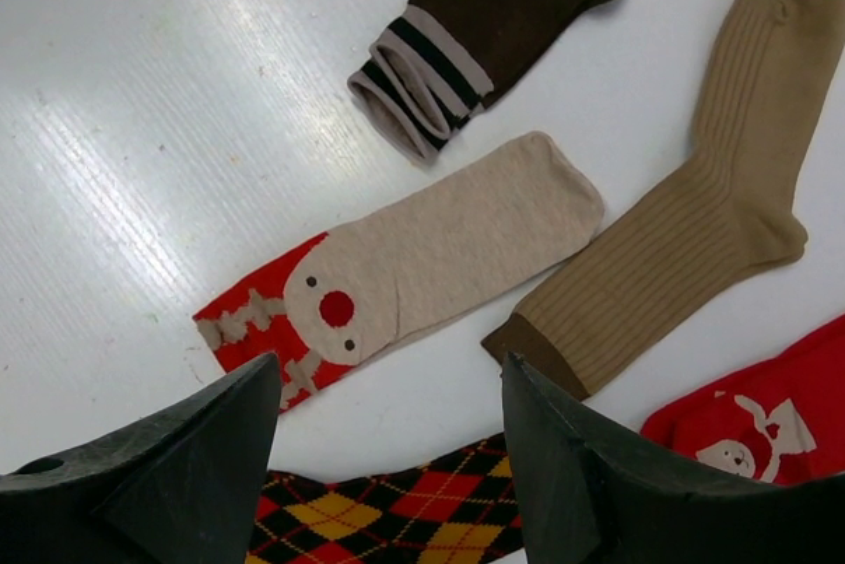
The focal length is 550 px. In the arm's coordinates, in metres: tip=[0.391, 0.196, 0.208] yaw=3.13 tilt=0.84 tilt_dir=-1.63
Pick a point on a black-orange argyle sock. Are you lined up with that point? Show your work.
Black-orange argyle sock: at (386, 540)
Going straight down, the gripper lands at: (384, 320)
Offset right in the picture ≈ 0.002 m
Offset up in the picture ≈ -0.138 m
Picture right, in the arm's axes = (cos(yaw), sin(yaw)) = (cos(3.13), sin(3.13)) = (-1.000, 0.012)
Picture up, in the arm's axes = (-sin(yaw), cos(yaw)) = (-0.012, -1.000)
Move = offset right × picture right + offset up × picture up = 0.002 × (-1.000, 0.012) + (-0.138) × (-0.012, -1.000) = (0.000, 0.138) m
Target = tip + move = (0.391, 0.196) + (0.000, 0.138) = (0.391, 0.334) m
Distance to move = √(0.000² + 0.138²) = 0.138 m
Lined up (within 0.02 m)? 0.138 ≥ 0.02, so no
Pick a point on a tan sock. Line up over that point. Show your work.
Tan sock: at (715, 226)
Going straight down, the gripper lands at: (384, 320)
Offset right in the picture ≈ 0.206 m
Offset up in the picture ≈ 0.058 m
Picture right, in the arm's axes = (cos(yaw), sin(yaw)) = (cos(3.13), sin(3.13)) = (-1.000, 0.012)
Picture up, in the arm's axes = (-sin(yaw), cos(yaw)) = (-0.012, -1.000)
Move = offset right × picture right + offset up × picture up = 0.206 × (-1.000, 0.012) + 0.058 × (-0.012, -1.000) = (-0.207, -0.056) m
Target = tip + move = (0.391, 0.196) + (-0.207, -0.056) = (0.184, 0.140) m
Distance to move = √((-0.207)² + (-0.056)²) = 0.214 m
Lined up before the move (within 0.02 m)? 0.214 ≥ 0.02, so no
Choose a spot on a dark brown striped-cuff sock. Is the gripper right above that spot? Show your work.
Dark brown striped-cuff sock: at (473, 30)
Going straight down, the gripper lands at: (384, 320)
Offset right in the picture ≈ 0.053 m
Offset up in the picture ≈ 0.174 m
Picture right, in the arm's axes = (cos(yaw), sin(yaw)) = (cos(3.13), sin(3.13)) = (-1.000, 0.012)
Picture up, in the arm's axes = (-sin(yaw), cos(yaw)) = (-0.012, -1.000)
Move = offset right × picture right + offset up × picture up = 0.053 × (-1.000, 0.012) + 0.174 × (-0.012, -1.000) = (-0.055, -0.173) m
Target = tip + move = (0.391, 0.196) + (-0.055, -0.173) = (0.336, 0.023) m
Distance to move = √((-0.055)² + (-0.173)²) = 0.182 m
Lined up (within 0.02 m)? 0.182 ≥ 0.02, so no
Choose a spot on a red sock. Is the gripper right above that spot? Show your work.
Red sock: at (765, 423)
Going straight down, the gripper lands at: (384, 320)
Offset right in the picture ≈ 0.243 m
Offset up in the picture ≈ -0.066 m
Picture right, in the arm's axes = (cos(yaw), sin(yaw)) = (cos(3.13), sin(3.13)) = (-1.000, 0.012)
Picture up, in the arm's axes = (-sin(yaw), cos(yaw)) = (-0.012, -1.000)
Move = offset right × picture right + offset up × picture up = 0.243 × (-1.000, 0.012) + (-0.066) × (-0.012, -1.000) = (-0.242, 0.069) m
Target = tip + move = (0.391, 0.196) + (-0.242, 0.069) = (0.149, 0.265) m
Distance to move = √((-0.242)² + 0.069²) = 0.252 m
Lined up (within 0.02 m)? 0.252 ≥ 0.02, so no
